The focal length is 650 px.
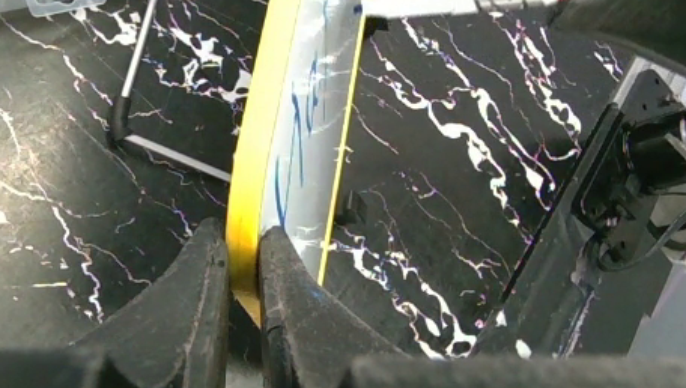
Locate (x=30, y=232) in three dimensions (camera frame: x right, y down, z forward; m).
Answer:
(-0.165, 0.021, 0.327)

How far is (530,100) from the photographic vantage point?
565 millimetres

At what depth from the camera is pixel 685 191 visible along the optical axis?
581 millimetres

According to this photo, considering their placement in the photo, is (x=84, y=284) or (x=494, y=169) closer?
(x=84, y=284)

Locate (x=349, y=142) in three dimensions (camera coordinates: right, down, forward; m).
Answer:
(0.003, -0.036, 0.454)

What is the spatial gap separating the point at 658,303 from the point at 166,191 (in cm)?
44.1

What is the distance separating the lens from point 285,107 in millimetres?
141

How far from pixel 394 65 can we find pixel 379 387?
18.27 inches

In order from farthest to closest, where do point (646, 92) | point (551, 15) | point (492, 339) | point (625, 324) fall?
1. point (646, 92)
2. point (625, 324)
3. point (492, 339)
4. point (551, 15)

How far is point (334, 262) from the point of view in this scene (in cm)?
42.2

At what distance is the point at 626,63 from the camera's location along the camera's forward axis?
0.653 meters

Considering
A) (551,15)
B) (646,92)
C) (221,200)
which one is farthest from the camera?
(646,92)

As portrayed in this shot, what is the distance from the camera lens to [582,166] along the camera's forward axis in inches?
22.77

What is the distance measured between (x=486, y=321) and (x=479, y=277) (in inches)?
1.21

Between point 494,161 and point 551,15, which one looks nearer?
point 551,15

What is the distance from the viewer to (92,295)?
1.110 feet

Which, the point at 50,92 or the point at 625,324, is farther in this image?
the point at 625,324

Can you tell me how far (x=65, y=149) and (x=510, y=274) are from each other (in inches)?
13.12

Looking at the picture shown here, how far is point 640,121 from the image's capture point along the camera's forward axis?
60.3 cm

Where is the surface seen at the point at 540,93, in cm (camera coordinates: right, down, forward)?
(16.6, -8.6, 57.5)

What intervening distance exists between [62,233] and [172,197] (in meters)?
0.067

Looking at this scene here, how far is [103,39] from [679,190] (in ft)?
1.565

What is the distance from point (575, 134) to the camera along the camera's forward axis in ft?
1.921
